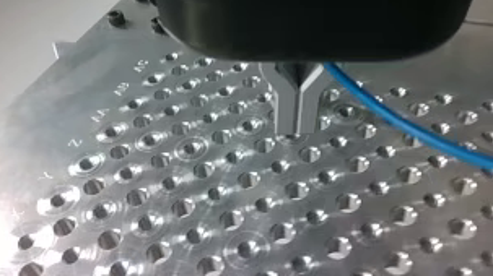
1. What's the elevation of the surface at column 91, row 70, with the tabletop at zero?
0.000 meters
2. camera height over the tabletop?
0.156 meters
